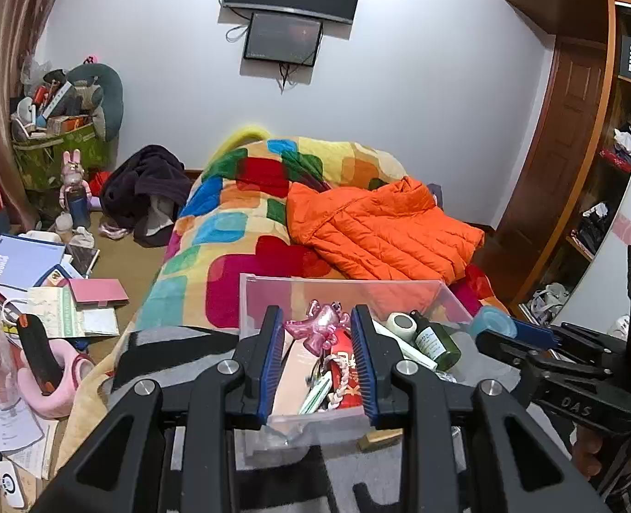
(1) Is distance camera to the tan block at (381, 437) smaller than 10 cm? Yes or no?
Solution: No
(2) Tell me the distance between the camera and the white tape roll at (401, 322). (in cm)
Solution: About 34.5 cm
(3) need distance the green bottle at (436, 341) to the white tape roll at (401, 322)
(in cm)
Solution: About 5.7 cm
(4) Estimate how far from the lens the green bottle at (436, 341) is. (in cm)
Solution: About 29.9 cm
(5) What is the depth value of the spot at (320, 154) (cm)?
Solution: About 89.1 cm
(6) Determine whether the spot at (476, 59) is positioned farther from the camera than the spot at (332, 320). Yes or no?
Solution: Yes
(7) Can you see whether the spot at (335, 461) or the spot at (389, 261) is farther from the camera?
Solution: The spot at (389, 261)
